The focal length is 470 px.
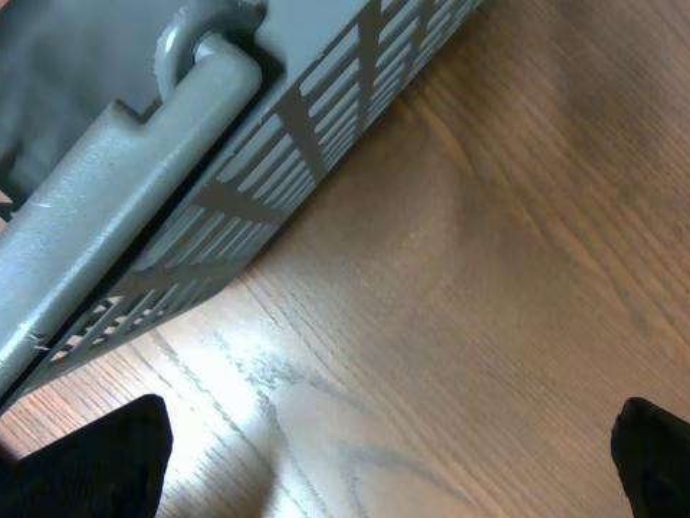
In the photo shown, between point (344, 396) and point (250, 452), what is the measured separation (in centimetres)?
8.1

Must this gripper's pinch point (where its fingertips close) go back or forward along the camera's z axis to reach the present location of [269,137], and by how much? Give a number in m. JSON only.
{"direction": "forward", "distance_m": 0.055}

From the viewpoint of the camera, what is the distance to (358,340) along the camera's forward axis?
1.141 feet

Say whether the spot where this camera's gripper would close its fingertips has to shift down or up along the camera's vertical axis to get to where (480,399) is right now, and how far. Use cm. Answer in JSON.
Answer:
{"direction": "down", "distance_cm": 7.1}

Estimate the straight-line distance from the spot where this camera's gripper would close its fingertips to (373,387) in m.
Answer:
0.259

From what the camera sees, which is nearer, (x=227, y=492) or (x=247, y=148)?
(x=247, y=148)

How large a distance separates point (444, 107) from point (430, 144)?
3.1 centimetres

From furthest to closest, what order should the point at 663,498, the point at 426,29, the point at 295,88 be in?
the point at 426,29
the point at 295,88
the point at 663,498

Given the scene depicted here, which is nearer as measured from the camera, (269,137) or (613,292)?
(269,137)

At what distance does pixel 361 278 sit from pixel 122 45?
0.239 meters

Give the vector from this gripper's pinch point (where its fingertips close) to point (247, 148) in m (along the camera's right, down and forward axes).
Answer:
(-0.037, -0.067, 0.048)

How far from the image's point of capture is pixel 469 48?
1.141 feet

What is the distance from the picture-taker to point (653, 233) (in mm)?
333

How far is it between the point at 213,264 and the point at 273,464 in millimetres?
191

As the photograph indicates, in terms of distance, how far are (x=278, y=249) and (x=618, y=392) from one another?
0.278m

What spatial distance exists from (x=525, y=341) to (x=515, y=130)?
16.0 centimetres

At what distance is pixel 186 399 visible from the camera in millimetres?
356

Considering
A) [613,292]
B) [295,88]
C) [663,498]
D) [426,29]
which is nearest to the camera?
[663,498]

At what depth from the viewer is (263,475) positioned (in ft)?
1.152

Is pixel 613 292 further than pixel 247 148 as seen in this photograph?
Yes

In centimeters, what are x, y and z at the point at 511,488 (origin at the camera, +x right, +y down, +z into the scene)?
(12.4, 17.2, 33.7)

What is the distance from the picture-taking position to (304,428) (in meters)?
0.349

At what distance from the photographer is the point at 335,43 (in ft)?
0.434

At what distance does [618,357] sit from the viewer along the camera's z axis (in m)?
0.333

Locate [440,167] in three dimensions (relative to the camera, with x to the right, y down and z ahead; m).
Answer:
(0.072, -0.069, 0.347)

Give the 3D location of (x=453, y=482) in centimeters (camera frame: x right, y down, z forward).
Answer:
(8.1, 16.7, 34.0)

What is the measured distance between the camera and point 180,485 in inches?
14.00
